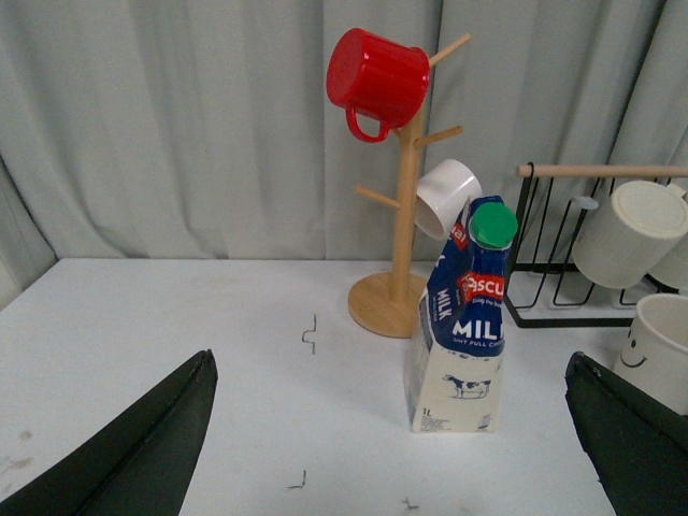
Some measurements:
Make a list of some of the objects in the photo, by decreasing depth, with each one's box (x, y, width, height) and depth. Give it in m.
1. black dish rack: [504, 162, 184, 166]; 0.569 m
2. wooden mug tree: [348, 34, 123, 304]; 0.522 m
3. white mug: [649, 235, 39, 55]; 0.467 m
4. white mug: [415, 159, 68, 81]; 0.458 m
5. white mug: [572, 181, 116, 108]; 0.410 m
6. white mug: [613, 293, 75, 122]; 0.374 m
7. red mug: [327, 28, 103, 115]; 0.353 m
8. milk carton: [404, 196, 113, 236]; 0.327 m

